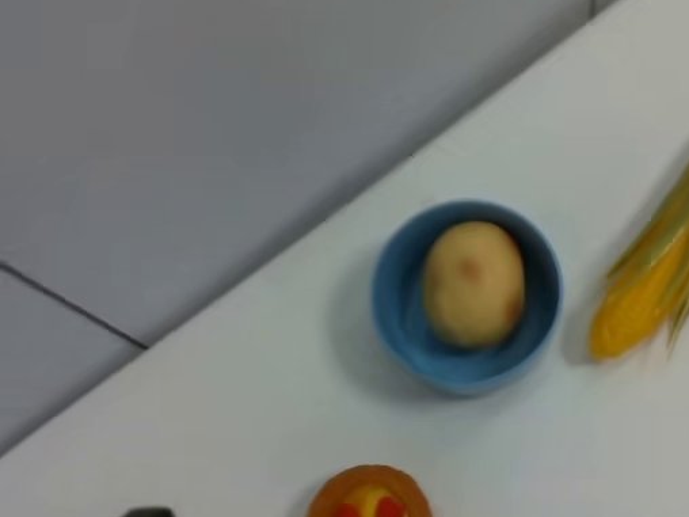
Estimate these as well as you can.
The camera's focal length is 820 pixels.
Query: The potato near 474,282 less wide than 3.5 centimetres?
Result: no
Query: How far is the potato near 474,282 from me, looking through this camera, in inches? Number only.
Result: 17.9
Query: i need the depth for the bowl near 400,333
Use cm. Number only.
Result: 50.2
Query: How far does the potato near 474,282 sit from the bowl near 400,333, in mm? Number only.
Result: 71
